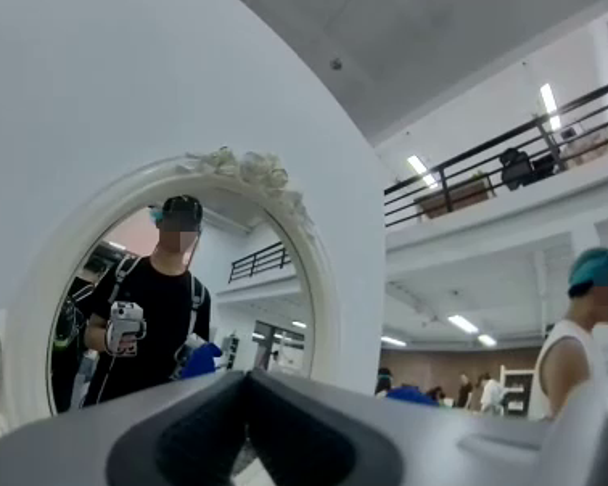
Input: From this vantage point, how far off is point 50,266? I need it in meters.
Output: 0.208 m
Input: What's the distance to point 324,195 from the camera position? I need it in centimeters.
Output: 67.2 cm
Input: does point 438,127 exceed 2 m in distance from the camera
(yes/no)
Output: Yes
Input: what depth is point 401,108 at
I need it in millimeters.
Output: 3672 mm
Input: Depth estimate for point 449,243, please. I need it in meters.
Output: 2.485 m
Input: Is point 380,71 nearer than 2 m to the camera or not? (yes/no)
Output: No
